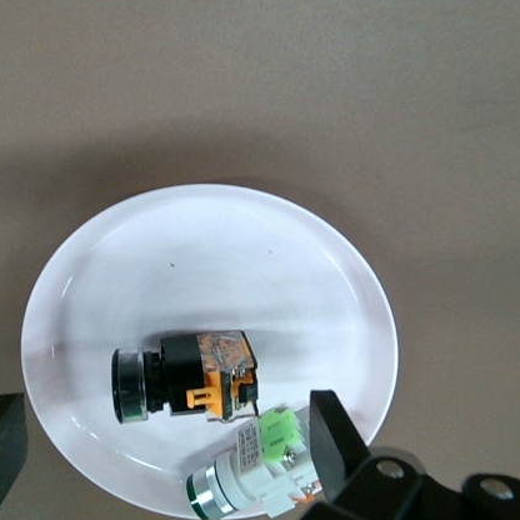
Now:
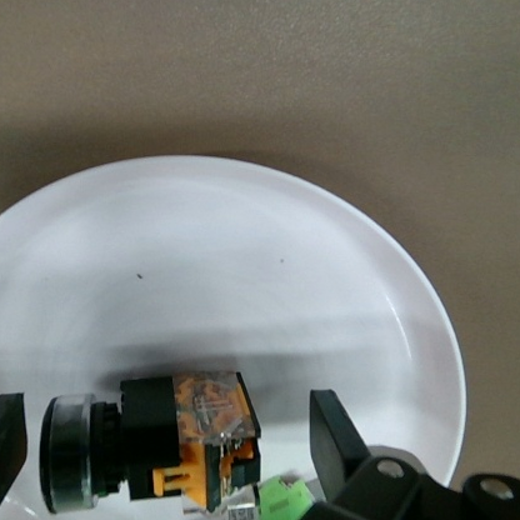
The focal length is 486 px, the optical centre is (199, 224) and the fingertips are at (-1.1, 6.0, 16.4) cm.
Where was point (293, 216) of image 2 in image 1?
[277, 221]
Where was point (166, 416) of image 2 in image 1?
[194, 357]
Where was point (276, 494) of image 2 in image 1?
[272, 419]
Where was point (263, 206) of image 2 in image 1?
[256, 215]
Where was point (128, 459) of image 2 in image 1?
[170, 382]
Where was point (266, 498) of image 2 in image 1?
[265, 421]
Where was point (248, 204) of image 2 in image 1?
[246, 214]
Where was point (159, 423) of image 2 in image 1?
[189, 361]
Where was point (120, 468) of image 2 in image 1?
[165, 391]
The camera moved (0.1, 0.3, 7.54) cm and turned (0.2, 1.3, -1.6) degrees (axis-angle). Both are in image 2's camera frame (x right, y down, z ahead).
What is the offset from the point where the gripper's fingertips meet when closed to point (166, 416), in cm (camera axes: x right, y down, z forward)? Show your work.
In image 1: (194, 357)
Lens distortion: small
Without the rotation = (194, 357) rotated by (-0.2, -1.3, 1.6) degrees = (179, 359)
Parallax in y = 359 − 416 = -57 px
Pixels from centre = 359 − 224 = 135 px
Depth = (focal length × move down − pixels from centre × move ahead) ÷ parallax = (486 × 0.3 − 135 × 7.54) ÷ (-57) = (145.8 − 1017.9) ÷ (-57) = -872.1 ÷ (-57) = 15.3 cm
Right of the camera = (x − centre x) × depth ÷ focal length = (166 − 199) × 15.3 ÷ 486 = -1.0 cm
Down from the camera = (y − centre y) × depth ÷ focal length = (416 − 224) × 15.3 ÷ 486 = 6.0 cm
From the fingertips = (right, down, depth) − fingertips = (-1.0, 6.0, 15.3) − (-1.1, 6.0, 16.4) = (0.1, 0.0, -1.1) cm
Would the fingertips close on that exact spot? yes
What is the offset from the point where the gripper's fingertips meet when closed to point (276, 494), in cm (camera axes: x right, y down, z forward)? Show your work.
In image 1: (272, 419)
Lens distortion: small
Without the rotation = (272, 419) rotated by (-0.2, -1.3, 1.6) degrees = (255, 422)
Parallax in y = 422 − 494 = -72 px
Pixels from centre = 422 − 224 = 198 px
Depth = (focal length × move down − pixels from centre × move ahead) ÷ parallax = (486 × 0.3 − 198 × 7.54) ÷ (-72) = (145.8 − 1492.92) ÷ (-72) = -1347.12 ÷ (-72) = 18.7 cm
Right of the camera ≈ 3.0 cm
Down from the camera ≈ 10.6 cm
From the fingertips = (right, down, depth) − fingertips = (3.0, 10.6, 18.7) − (-1.1, 6.0, 16.4) = (4.1, 4.6, 2.3) cm
Would the fingertips close on that exact spot? no
